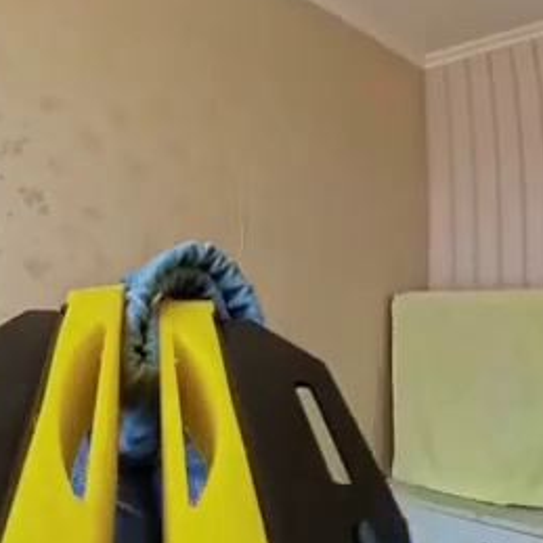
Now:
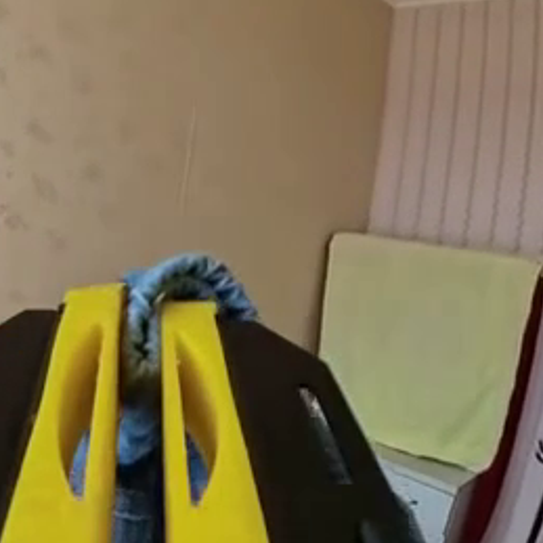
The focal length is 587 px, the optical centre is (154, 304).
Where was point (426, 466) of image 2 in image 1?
[515, 513]
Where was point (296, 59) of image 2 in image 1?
[335, 128]
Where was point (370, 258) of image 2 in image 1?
[432, 313]
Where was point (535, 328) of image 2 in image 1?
out of view
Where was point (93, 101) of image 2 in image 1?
[145, 184]
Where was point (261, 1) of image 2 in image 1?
[293, 75]
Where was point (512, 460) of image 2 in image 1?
out of view
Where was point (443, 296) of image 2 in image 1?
[510, 340]
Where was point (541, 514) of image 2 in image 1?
out of view
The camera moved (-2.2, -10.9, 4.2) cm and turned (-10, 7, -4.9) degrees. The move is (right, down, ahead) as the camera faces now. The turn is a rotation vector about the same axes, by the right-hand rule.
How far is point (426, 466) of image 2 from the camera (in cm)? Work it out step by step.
Same point in image 1: (515, 513)
Lens distortion: too large to triangulate
Depth ≈ 249.1 cm
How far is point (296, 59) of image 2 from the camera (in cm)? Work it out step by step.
Same point in image 1: (335, 128)
Lens distortion: too large to triangulate
Depth ≈ 247.5 cm
